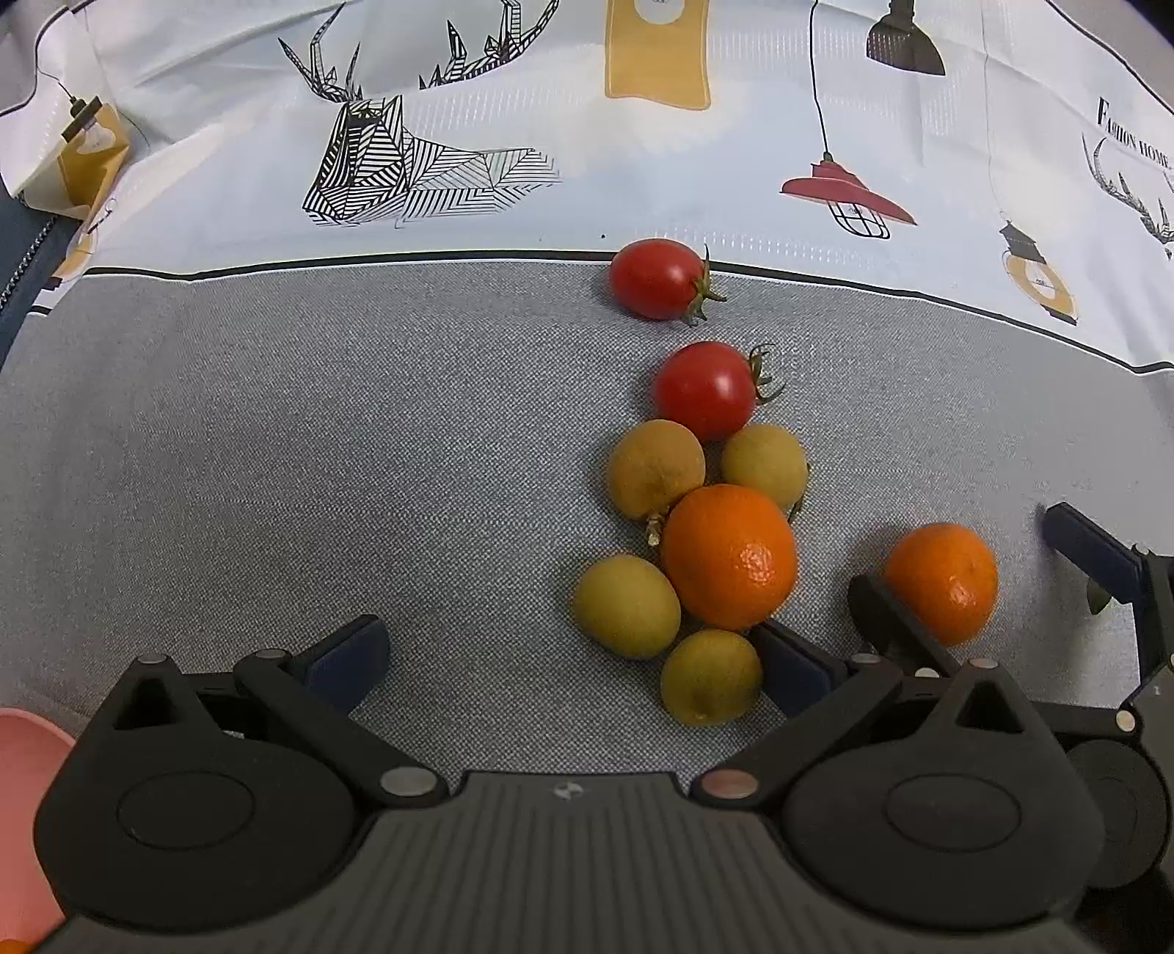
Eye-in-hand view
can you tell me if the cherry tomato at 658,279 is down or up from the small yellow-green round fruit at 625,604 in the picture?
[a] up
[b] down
a
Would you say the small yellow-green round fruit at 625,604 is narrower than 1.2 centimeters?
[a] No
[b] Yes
a
